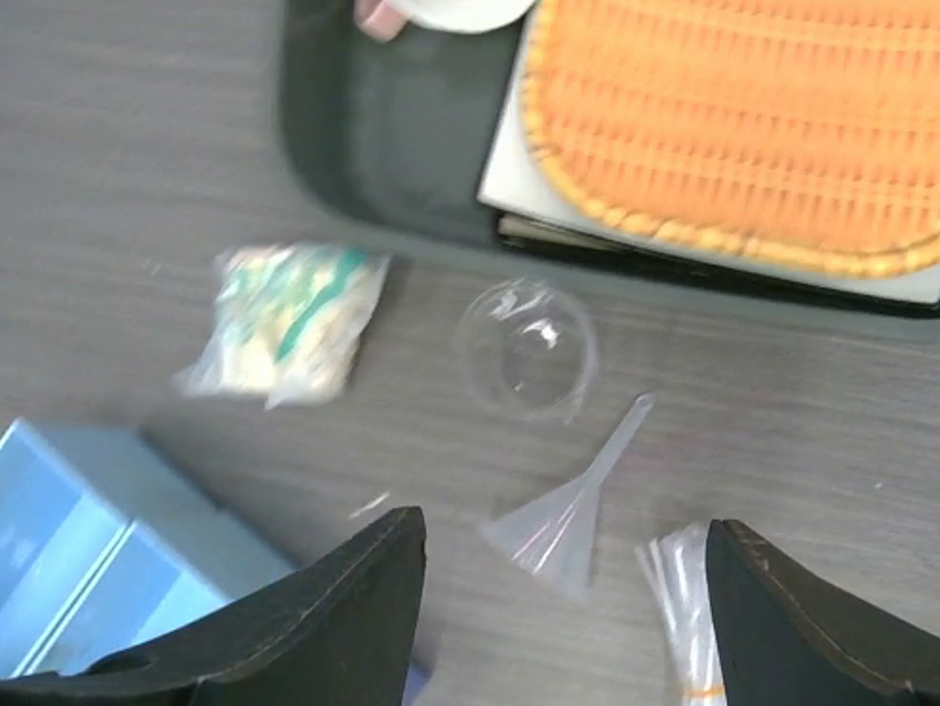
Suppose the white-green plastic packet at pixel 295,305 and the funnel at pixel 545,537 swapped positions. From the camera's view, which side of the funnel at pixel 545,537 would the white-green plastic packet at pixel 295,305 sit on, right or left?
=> right
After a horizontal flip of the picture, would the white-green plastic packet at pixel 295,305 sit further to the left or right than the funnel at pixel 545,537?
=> right
